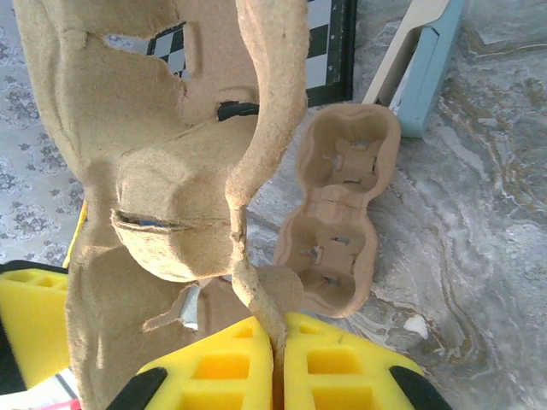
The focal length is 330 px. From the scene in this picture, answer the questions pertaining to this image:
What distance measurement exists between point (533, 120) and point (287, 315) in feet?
1.067

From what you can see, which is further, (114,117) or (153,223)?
(114,117)

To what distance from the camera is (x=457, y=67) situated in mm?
339

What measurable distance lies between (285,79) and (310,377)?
0.181ft

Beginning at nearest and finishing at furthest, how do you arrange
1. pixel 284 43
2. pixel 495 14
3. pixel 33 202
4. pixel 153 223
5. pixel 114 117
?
pixel 284 43 → pixel 153 223 → pixel 114 117 → pixel 495 14 → pixel 33 202

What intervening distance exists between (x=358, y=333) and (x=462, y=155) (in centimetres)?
20.3

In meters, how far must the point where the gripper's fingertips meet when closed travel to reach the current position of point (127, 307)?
0.071

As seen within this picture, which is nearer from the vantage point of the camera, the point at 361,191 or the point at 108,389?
the point at 108,389

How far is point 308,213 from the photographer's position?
1.150 ft

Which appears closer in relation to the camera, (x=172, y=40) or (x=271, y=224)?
(x=271, y=224)

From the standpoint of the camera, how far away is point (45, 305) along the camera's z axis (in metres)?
0.153

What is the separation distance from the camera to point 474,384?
0.907 feet

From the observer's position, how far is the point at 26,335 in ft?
0.507

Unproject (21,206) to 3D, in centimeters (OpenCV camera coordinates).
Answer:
(-40.5, 0.1, 52.9)

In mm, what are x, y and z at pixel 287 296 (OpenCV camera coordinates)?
(4, 29, 106)

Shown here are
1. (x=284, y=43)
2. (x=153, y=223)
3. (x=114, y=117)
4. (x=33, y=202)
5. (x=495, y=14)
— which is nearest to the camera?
(x=284, y=43)

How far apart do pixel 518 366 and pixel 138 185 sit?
320 mm

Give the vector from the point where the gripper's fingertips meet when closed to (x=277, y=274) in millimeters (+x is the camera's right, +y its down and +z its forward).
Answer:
(0, -13, 15)

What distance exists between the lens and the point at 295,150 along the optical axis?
0.421m

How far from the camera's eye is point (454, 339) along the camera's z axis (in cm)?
29.1

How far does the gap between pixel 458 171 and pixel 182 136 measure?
299mm

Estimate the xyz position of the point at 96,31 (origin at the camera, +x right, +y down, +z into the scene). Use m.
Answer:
(-0.057, -0.055, 0.105)

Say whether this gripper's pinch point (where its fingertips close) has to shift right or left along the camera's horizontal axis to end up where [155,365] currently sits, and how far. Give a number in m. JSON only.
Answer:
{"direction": "left", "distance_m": 0.024}

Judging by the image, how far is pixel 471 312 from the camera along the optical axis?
11.36 inches

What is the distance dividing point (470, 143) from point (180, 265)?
1.054 ft

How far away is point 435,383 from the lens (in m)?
0.291

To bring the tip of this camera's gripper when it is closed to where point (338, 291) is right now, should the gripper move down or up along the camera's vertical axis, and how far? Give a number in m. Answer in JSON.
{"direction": "down", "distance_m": 0.052}
